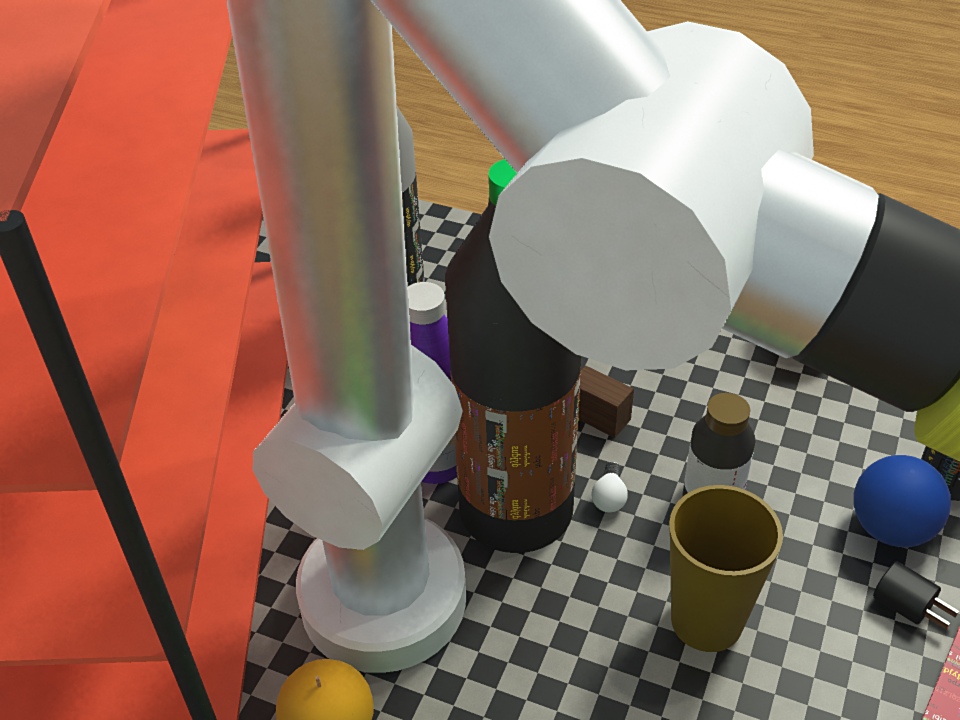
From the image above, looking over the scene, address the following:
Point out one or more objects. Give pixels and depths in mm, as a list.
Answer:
- cup (724, 544): 786 mm
- bottle (508, 402): 738 mm

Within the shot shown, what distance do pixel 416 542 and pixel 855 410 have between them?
0.410m

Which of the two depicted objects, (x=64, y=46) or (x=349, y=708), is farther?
(x=349, y=708)

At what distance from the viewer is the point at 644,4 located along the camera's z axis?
9.972ft

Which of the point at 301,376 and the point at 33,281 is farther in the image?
the point at 301,376

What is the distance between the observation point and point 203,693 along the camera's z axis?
2.129 feet

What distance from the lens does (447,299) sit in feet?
2.357

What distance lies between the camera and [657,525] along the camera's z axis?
2.844 feet

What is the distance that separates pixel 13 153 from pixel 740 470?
559mm

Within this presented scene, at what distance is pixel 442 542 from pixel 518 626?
0.079m

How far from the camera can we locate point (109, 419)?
1.792ft

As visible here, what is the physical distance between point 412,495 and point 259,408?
28.4 centimetres

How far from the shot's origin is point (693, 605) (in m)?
0.750

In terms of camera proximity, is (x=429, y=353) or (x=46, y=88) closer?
(x=46, y=88)

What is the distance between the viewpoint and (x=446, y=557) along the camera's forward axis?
80.9 cm

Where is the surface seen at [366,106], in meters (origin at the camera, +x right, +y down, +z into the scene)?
(-0.050, -0.111, 0.503)

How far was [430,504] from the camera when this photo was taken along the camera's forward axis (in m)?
0.887

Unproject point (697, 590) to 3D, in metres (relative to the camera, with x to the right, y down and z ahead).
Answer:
(0.139, 0.147, 0.733)
